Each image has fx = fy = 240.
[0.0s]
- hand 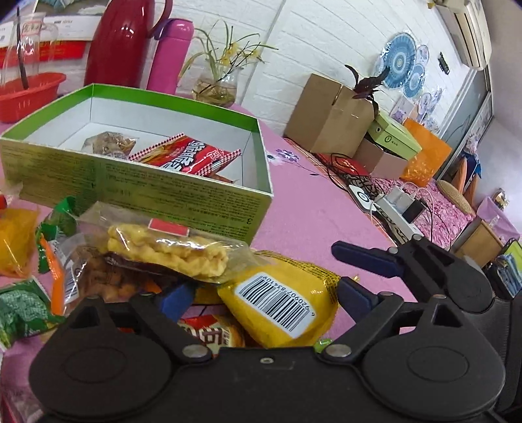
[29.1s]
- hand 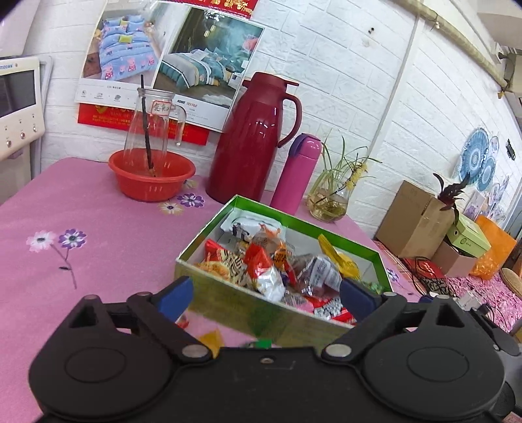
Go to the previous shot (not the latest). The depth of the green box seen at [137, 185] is 161 millimetres.
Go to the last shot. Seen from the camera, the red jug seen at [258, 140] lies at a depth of 479 millimetres.
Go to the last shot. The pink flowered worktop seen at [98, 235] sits 299 millimetres from the camera.
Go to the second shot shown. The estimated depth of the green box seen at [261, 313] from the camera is 232 millimetres.
